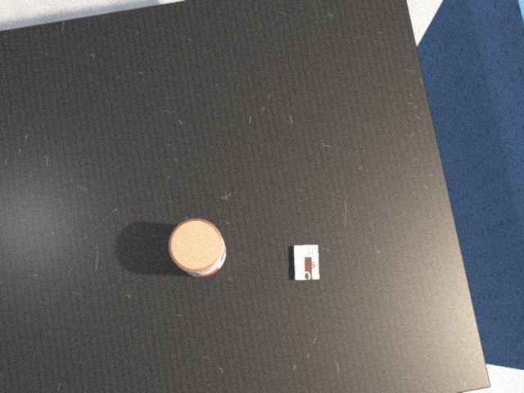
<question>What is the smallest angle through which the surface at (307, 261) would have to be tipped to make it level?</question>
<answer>Approx. 0 degrees</answer>
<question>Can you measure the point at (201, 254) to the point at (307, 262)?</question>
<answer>Approx. 7.0 inches</answer>
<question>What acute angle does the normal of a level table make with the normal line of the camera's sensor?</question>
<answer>Approx. 9 degrees</answer>
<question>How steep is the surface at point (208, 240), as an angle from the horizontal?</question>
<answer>Approx. 0 degrees</answer>
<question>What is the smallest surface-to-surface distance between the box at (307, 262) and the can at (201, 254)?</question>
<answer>Approx. 4.0 inches</answer>
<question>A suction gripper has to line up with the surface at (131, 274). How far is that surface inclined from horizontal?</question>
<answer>Approx. 0 degrees</answer>
